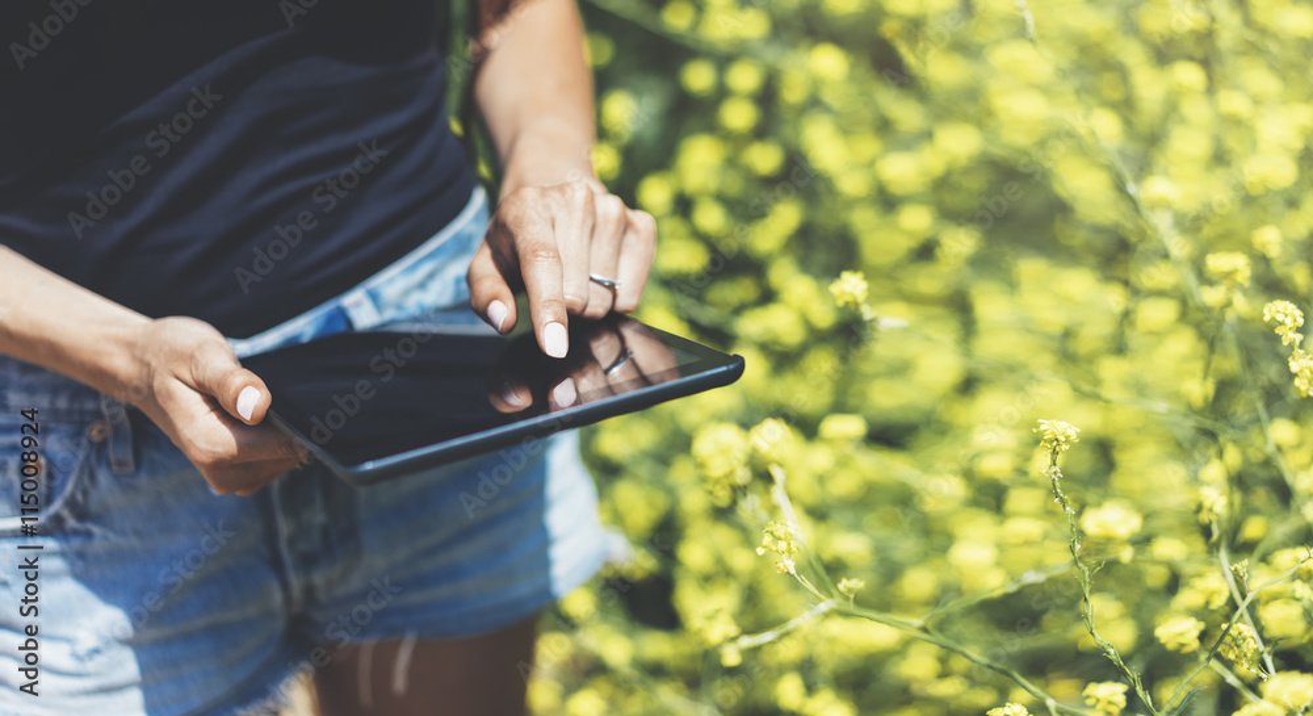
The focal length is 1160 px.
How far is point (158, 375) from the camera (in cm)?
54.2
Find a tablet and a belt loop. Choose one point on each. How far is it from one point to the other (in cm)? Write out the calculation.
Tablet: pixel (470, 386), depth ≈ 58.0 cm
Belt loop: pixel (118, 435), depth ≈ 59.2 cm
Difference across the image ≈ 18.3 cm
Depth difference = 59.2 - 58.0 = 1.2 cm
Total distance = √(difference across the image² + depth difference²) = √(18.3² + 1.2²) = 18.3 cm
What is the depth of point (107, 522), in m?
0.602
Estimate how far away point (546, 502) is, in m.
0.767
